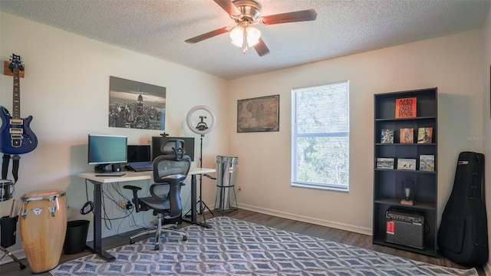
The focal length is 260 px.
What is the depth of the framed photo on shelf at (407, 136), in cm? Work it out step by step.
Opposite edges: (406, 127), (406, 143)
Real size ~ 19.1 cm
Size in pixels = 143 - 127 = 16 px
Distance = focal length * real size / size in pixels = 260 * 19.1 / 16 = 310.4 cm
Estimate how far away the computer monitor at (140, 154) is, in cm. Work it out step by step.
Opposite edges: (127, 153), (150, 153)
Real size ~ 31.9 cm
Size in pixels = 150 - 127 = 23 px
Distance = focal length * real size / size in pixels = 260 * 31.9 / 23 = 360.6 cm
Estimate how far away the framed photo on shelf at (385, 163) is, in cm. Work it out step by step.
Opposite edges: (376, 162), (394, 163)
Real size ~ 22.6 cm
Size in pixels = sqrt((394 - 376)**2 + (163 - 162)**2) = 18 px
Distance = focal length * real size / size in pixels = 260 * 22.6 / 18 = 326.4 cm
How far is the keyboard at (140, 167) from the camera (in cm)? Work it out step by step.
Opposite edges: (128, 167), (152, 166)
Real size ~ 31.1 cm
Size in pixels = sqrt((152 - 128)**2 + (167 - 166)**2) = 24 px
Distance = focal length * real size / size in pixels = 260 * 31.1 / 24 = 336.9 cm
